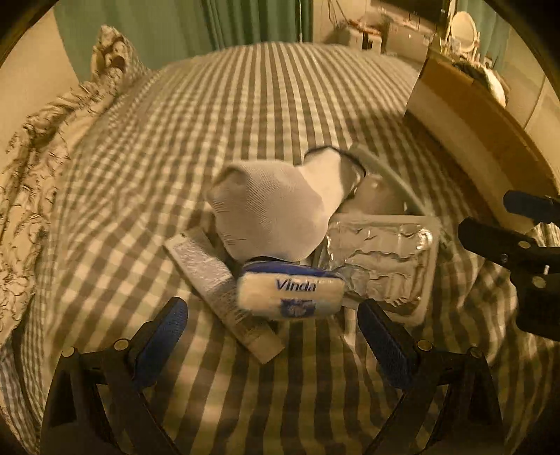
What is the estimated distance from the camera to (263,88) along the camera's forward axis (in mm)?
262

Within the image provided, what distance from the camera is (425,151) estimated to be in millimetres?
198

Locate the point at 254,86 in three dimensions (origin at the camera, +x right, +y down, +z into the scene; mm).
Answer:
(-26, -232, 266)

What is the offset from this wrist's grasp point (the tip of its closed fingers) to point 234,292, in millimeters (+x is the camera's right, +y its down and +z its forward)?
(-24, 0, 8)

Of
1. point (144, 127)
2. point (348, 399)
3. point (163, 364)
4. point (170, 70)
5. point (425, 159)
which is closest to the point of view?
point (163, 364)

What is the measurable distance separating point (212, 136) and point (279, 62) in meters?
0.237

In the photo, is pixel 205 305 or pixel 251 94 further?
pixel 251 94

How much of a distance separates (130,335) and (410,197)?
19.8 centimetres

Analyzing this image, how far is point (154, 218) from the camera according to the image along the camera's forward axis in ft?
0.555

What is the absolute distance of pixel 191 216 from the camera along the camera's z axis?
17.6 centimetres

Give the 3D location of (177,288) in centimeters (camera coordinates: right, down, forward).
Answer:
(-6.6, 3.4, 14.0)

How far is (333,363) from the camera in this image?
0.121 m

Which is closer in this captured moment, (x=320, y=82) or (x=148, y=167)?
(x=148, y=167)

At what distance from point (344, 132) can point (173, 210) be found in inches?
8.20

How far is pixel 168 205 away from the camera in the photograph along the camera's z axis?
0.584ft

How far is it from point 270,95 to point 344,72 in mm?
164

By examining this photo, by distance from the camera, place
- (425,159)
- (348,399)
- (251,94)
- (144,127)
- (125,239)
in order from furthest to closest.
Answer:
(251,94) > (144,127) > (425,159) > (125,239) > (348,399)

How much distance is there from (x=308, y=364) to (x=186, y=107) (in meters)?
0.331

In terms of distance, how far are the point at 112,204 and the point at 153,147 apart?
0.289ft

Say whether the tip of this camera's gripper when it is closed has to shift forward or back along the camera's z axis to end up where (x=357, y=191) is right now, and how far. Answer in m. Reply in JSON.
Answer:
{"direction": "forward", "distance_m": 0.031}

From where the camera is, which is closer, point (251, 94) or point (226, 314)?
point (226, 314)

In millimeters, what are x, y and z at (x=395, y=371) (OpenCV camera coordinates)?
(47, 50, 61)

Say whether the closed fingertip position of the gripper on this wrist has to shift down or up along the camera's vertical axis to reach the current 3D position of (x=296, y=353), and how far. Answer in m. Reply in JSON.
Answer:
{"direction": "down", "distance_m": 0.040}

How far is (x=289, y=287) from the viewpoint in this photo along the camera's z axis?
9.6cm

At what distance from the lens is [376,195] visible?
0.497 ft

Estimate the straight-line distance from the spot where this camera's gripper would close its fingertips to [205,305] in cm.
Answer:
4.6

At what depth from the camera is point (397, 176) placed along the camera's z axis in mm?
135
